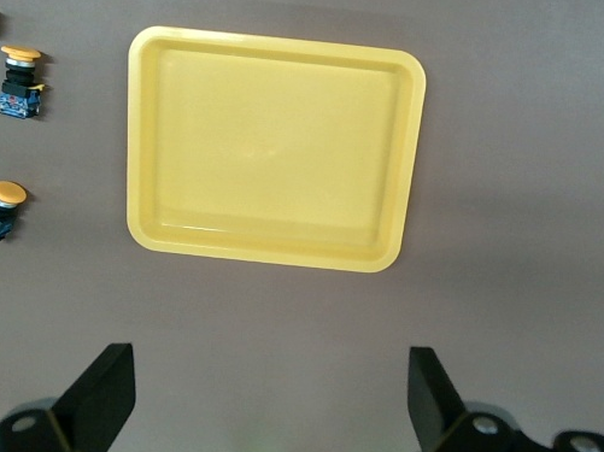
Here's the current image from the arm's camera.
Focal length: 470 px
**Question:** Does the yellow tray have a width larger than 80 centimeters? True or false?
**Answer:** False

**Question:** From where this photo was taken, how far away is the yellow button seen at (x=9, y=192) in cm?
**Answer:** About 56.8 centimeters

